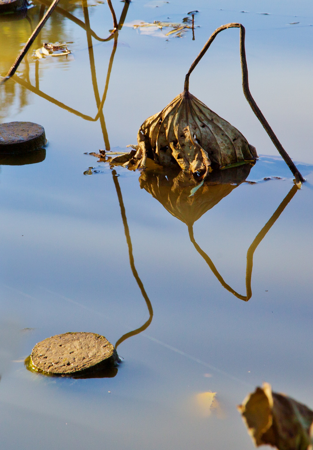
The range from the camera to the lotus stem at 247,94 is 113.7 cm.
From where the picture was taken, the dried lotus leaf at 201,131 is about 124.3 cm away.
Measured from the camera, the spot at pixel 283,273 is 99.2 cm away.
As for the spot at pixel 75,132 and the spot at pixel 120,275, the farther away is the spot at pixel 75,132.
